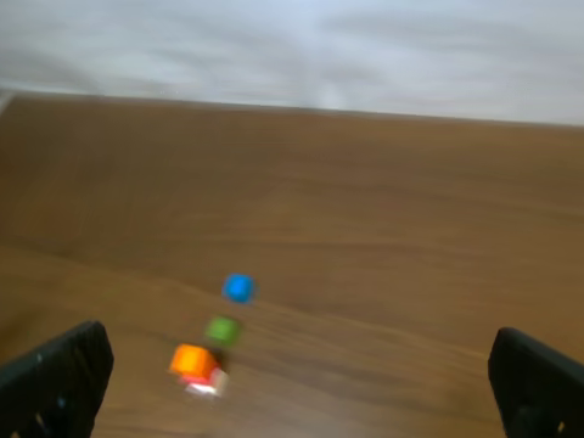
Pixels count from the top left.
Q1. To set a cup down as far from the orange cube located at [195, 364] as possible, which side of the image should it go on, right or left?
A1. right

Q2. Trimming the image from the bottom edge upward, which of the orange cube located at [195, 364] or the blue cube located at [239, 286] stays visible longer?
A2. the blue cube

